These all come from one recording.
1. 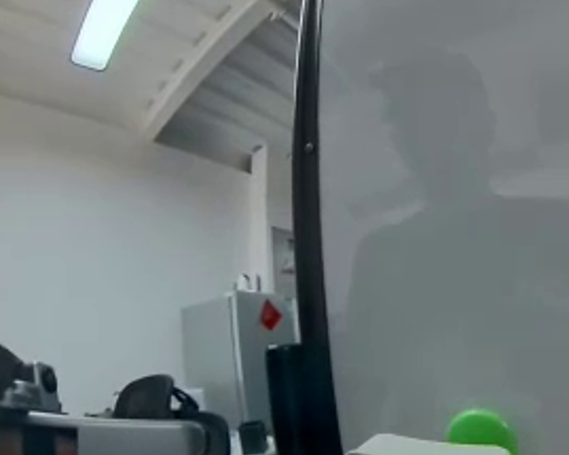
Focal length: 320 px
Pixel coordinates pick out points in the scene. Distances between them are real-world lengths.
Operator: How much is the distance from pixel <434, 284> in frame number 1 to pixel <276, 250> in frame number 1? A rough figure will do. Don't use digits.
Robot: one hundred twenty-four inches
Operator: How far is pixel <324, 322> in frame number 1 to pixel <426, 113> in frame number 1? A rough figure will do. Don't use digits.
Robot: five inches
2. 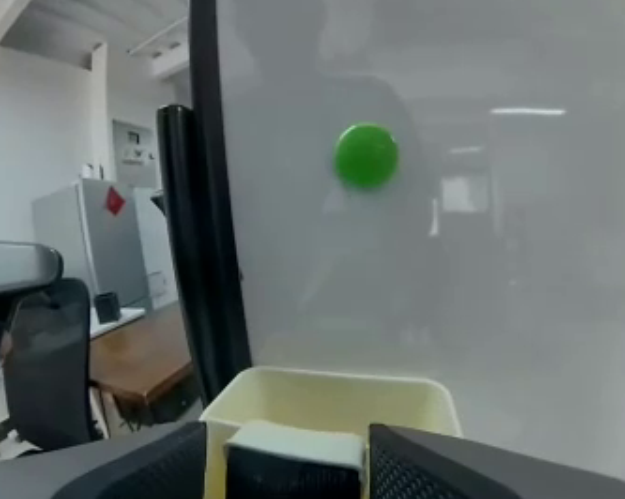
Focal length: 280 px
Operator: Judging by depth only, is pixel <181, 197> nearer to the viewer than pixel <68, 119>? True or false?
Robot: true
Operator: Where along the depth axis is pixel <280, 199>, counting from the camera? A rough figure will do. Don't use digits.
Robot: seven inches
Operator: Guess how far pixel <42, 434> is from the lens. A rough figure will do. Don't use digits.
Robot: twenty inches
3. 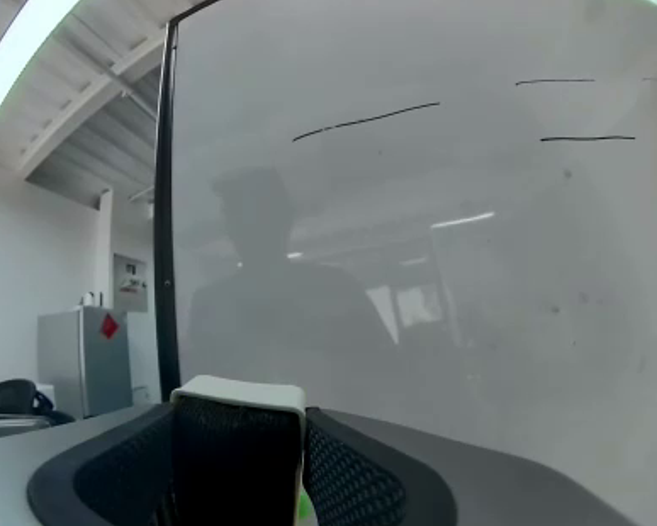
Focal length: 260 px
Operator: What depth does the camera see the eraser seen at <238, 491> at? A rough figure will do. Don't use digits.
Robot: three inches
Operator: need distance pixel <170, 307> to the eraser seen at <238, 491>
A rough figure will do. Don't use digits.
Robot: seven inches
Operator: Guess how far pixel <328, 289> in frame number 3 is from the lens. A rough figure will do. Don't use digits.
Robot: eight inches
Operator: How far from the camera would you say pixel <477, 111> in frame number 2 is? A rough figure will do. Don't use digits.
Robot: six inches
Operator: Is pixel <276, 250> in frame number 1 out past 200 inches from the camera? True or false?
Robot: false
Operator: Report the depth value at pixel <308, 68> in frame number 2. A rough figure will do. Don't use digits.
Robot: six inches
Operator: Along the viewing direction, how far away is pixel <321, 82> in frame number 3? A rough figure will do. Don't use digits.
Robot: ten inches
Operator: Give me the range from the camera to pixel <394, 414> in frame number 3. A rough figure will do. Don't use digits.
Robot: seven inches
